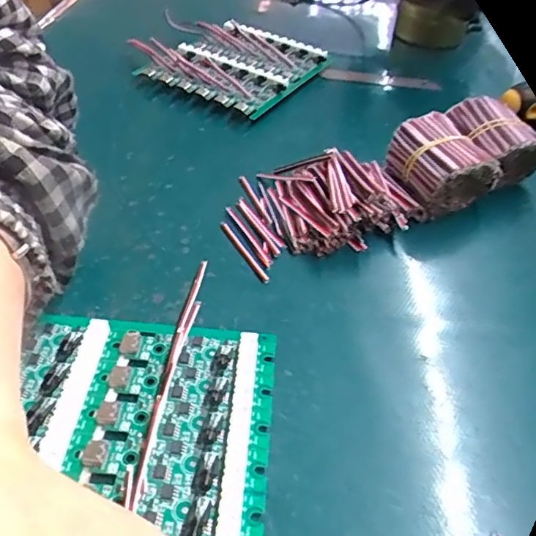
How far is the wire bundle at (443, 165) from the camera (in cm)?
29.7
